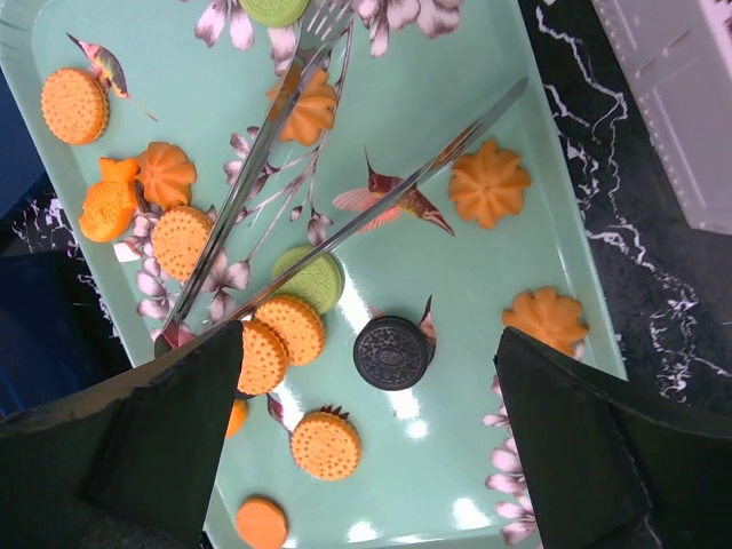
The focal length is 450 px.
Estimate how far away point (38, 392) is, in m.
0.301
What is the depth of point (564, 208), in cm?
22.8
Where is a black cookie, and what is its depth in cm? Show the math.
Pixel: (390, 348)
Edge pixels: (360, 333), (422, 374)
Size in the image = sqrt((422 - 360)^2 + (374 - 333)^2) = 74 px
Actual size ≈ 4.4 cm
Depth = focal length * actual size / size in the image = 450 * 4.4 / 74 = 26.8 cm
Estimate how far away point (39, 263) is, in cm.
33.9
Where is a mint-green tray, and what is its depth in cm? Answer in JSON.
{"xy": [438, 479], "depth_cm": 29.2}
